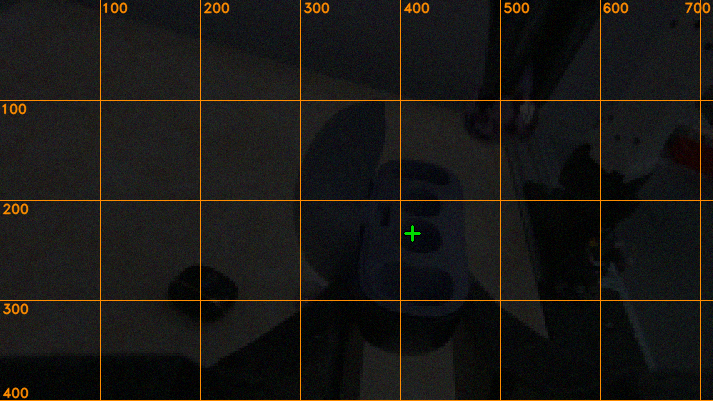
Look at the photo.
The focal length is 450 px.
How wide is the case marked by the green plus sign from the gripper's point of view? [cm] 5.8
